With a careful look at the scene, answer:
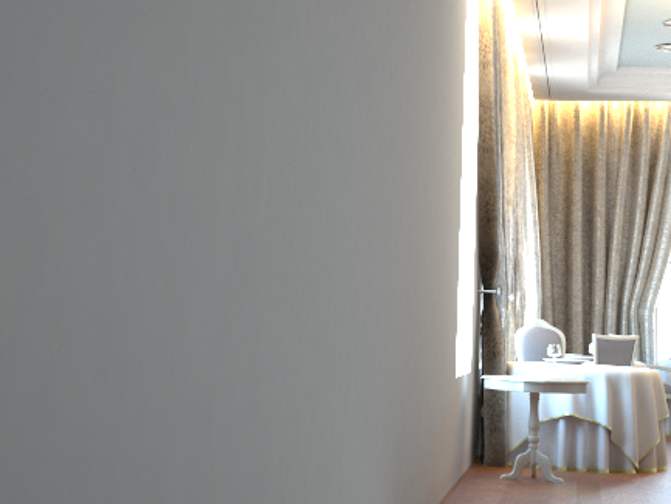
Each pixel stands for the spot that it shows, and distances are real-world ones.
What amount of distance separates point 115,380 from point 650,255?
1523 centimetres

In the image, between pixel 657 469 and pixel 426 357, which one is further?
pixel 657 469

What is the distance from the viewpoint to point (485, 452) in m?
11.6

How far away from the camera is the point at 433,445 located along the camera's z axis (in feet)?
28.2

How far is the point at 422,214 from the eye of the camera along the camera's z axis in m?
7.69

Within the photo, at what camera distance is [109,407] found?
267cm

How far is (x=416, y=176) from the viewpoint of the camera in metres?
7.36

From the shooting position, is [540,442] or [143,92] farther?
[540,442]

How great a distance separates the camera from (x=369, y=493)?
6.04m

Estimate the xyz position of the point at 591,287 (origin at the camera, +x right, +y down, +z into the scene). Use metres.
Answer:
(3.26, 0.44, 17.67)

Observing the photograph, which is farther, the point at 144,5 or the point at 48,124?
the point at 144,5

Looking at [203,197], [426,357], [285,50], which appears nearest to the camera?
[203,197]

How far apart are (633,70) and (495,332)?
599 centimetres

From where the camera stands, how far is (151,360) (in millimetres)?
2918

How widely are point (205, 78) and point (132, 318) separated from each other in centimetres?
72

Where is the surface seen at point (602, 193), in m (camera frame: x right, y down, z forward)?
(3.38, -0.75, 17.49)

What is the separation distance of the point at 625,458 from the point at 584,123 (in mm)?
7182

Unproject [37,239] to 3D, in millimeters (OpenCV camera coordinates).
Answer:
(-495, -21, 2285)

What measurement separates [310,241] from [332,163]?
45 cm

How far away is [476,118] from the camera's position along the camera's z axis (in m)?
11.5

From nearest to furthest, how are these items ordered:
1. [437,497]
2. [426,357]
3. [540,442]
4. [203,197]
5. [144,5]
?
[144,5], [203,197], [426,357], [437,497], [540,442]

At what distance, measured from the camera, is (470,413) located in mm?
11403

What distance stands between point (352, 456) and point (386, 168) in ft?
4.57
